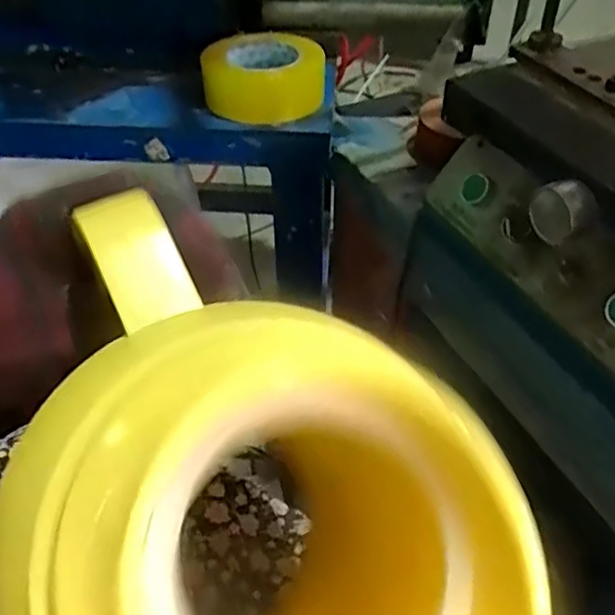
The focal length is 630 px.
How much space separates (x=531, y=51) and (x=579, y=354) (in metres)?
0.268

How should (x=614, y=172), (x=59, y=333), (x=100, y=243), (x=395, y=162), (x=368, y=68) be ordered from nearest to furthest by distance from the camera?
(x=100, y=243), (x=59, y=333), (x=614, y=172), (x=395, y=162), (x=368, y=68)

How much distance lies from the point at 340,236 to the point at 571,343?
34.9 cm

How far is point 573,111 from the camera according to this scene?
48.7 cm

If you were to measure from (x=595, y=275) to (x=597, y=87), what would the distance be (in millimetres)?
158

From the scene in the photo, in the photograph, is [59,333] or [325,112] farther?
[325,112]

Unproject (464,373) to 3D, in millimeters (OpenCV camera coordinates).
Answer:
(184, 78, 737)

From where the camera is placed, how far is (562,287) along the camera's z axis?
1.681ft

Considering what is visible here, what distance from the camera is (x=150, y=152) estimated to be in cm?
64.5

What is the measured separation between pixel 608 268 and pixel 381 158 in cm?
32.1

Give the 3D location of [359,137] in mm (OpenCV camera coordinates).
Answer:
(63, -209, 773)

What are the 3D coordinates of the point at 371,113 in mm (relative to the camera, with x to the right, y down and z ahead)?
(81, -247, 804)

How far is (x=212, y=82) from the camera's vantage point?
2.107 ft

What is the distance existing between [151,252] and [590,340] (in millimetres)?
398

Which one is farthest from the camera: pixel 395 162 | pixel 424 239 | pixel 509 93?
pixel 395 162

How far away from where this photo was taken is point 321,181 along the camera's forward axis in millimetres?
707

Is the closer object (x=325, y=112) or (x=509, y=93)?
(x=509, y=93)

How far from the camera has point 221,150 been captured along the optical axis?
632mm

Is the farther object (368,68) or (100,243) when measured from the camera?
(368,68)

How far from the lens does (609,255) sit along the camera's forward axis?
1.598ft

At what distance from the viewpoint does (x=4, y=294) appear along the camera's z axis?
237 mm

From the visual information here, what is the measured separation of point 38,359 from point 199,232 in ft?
0.257

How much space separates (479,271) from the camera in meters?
0.579
